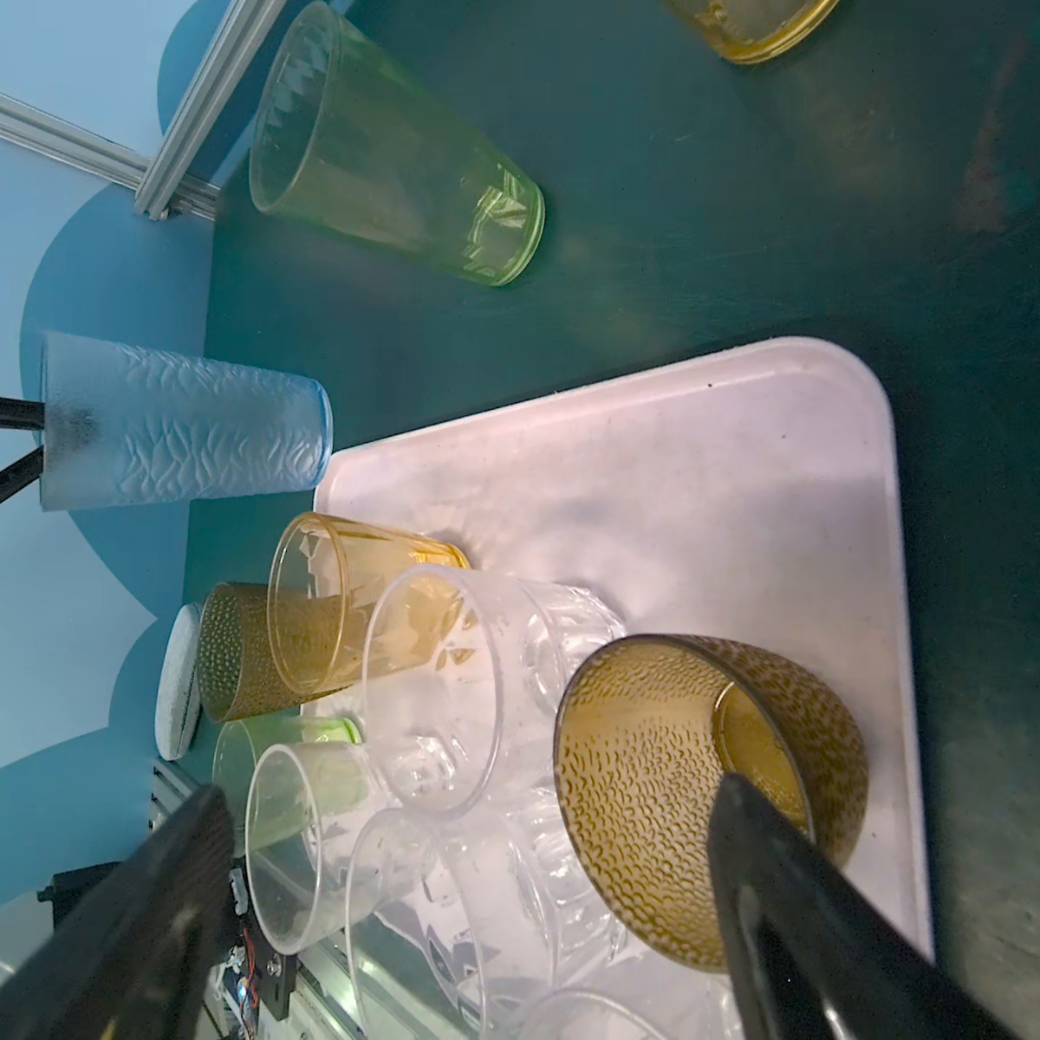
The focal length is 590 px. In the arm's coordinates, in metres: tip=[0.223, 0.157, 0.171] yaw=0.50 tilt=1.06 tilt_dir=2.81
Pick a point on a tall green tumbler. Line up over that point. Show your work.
Tall green tumbler: pixel (367, 160)
Where the gripper would land: (818, 712)
Error right in the image ≈ -0.107 m
Error up in the image ≈ 0.209 m
Image right, in the arm's axes = (cos(yaw), sin(yaw)) = (cos(0.50), sin(0.50)) = (0.878, 0.479)
Image up, in the arm's axes = (-sin(yaw), cos(yaw)) = (-0.479, 0.878)
Move = error right × image right + error up × image up = -0.107 × (0.878, 0.479) + 0.209 × (-0.479, 0.878) = (-0.194, 0.132) m
New position = tip + move = (0.223, 0.157) + (-0.194, 0.132) = (0.029, 0.289) m
Distance to move = √((-0.194)² + 0.132²) = 0.235 m
Lined up before moving (within 0.02 m)? 0.235 ≥ 0.02, so no
